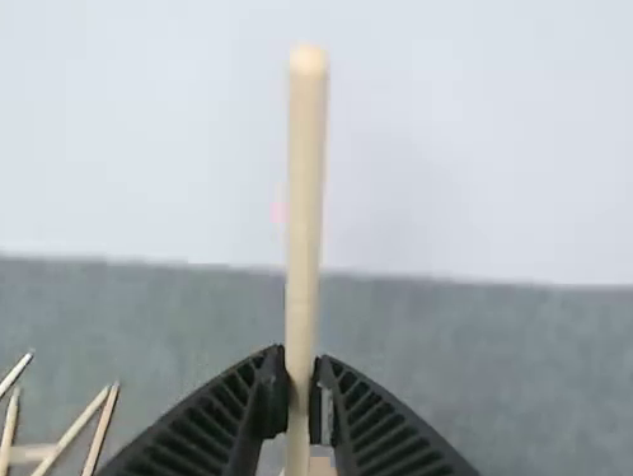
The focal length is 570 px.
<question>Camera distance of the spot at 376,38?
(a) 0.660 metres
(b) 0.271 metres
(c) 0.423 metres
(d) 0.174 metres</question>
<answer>c</answer>
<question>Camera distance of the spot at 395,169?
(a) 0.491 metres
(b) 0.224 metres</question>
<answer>a</answer>
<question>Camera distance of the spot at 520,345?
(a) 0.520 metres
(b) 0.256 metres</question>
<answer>a</answer>
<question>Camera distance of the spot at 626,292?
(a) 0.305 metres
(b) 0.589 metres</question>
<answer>b</answer>
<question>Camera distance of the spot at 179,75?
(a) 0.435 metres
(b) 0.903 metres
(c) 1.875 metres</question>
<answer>a</answer>
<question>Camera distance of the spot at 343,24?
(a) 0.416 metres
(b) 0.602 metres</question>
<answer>a</answer>
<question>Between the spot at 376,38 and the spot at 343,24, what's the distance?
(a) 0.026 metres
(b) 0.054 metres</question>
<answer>a</answer>
